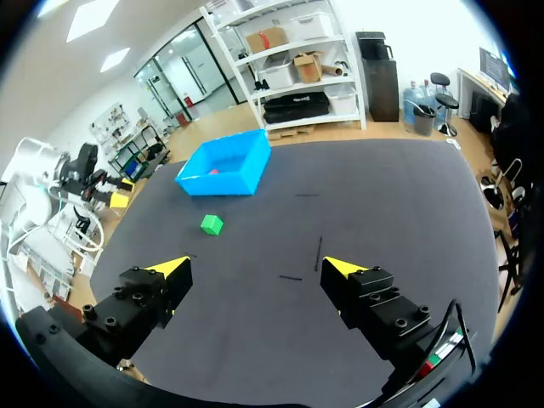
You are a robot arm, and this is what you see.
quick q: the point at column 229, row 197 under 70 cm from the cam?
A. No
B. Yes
B
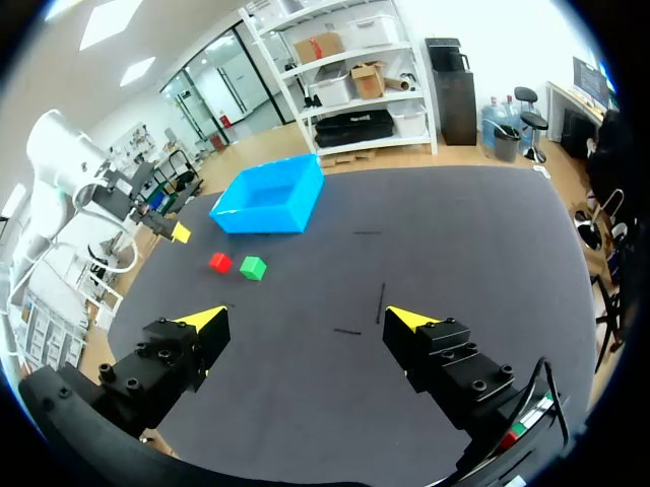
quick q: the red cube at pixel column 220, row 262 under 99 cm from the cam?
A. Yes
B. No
A
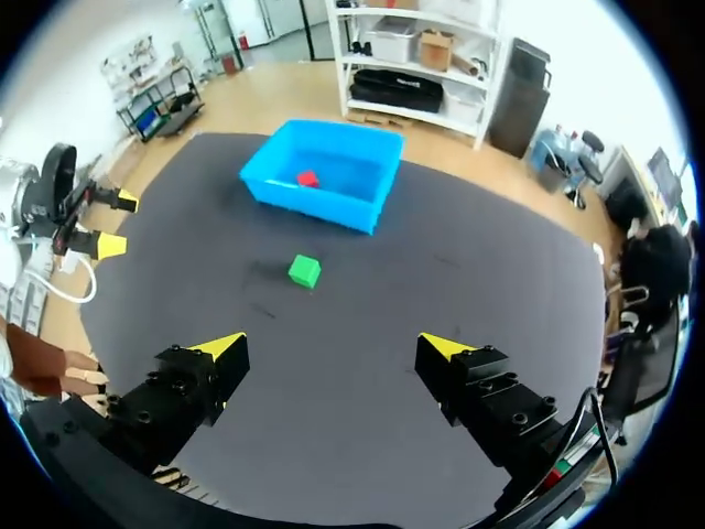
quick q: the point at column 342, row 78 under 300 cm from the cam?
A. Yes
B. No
A
